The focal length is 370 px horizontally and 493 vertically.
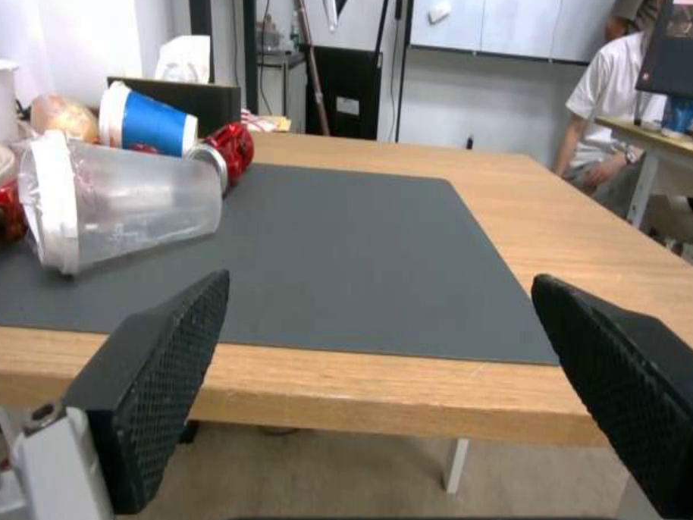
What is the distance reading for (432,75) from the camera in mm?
2825

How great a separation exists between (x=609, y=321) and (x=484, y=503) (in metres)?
1.159

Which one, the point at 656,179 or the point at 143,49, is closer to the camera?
the point at 143,49

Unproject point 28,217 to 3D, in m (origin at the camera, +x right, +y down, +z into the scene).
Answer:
(-0.276, -0.027, 0.319)

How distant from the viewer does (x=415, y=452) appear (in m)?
1.184

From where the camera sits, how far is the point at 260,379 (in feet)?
0.812

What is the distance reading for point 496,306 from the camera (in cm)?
33.6

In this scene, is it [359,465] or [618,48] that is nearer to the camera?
[359,465]

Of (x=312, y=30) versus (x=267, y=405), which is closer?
(x=267, y=405)

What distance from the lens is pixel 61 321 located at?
0.281 metres

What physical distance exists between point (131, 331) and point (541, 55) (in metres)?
2.905

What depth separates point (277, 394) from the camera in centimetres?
23.9

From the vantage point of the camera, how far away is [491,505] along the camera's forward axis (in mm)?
1061

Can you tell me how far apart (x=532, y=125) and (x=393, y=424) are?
3.191 m

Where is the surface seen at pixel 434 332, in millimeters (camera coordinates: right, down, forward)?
(72, 44, 299)

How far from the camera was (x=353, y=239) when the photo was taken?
16.86 inches

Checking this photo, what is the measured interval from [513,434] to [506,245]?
0.807 feet

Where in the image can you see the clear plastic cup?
[118,204]
